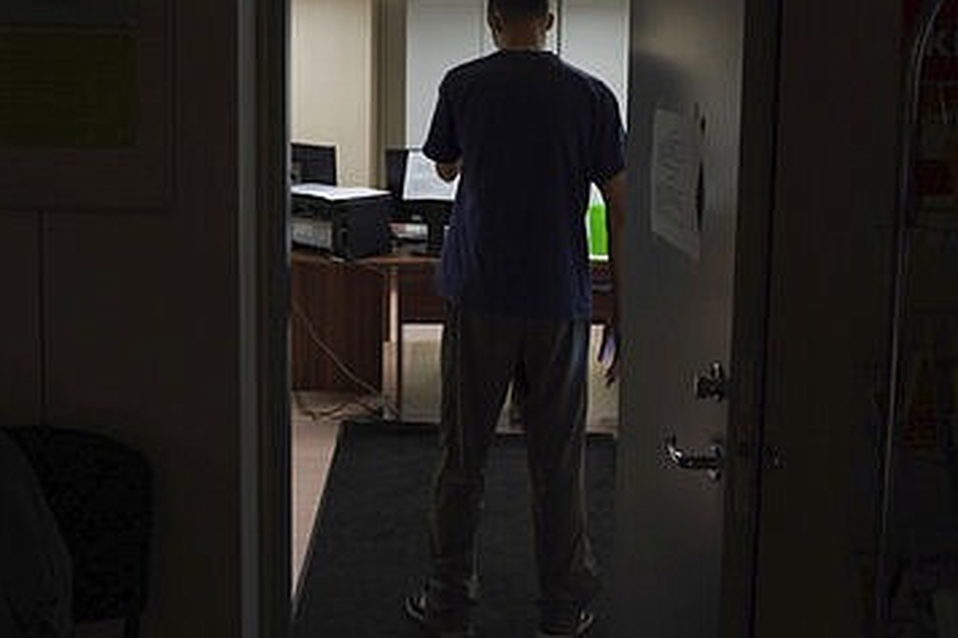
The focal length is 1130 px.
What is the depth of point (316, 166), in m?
4.738
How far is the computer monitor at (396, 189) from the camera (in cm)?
475.4
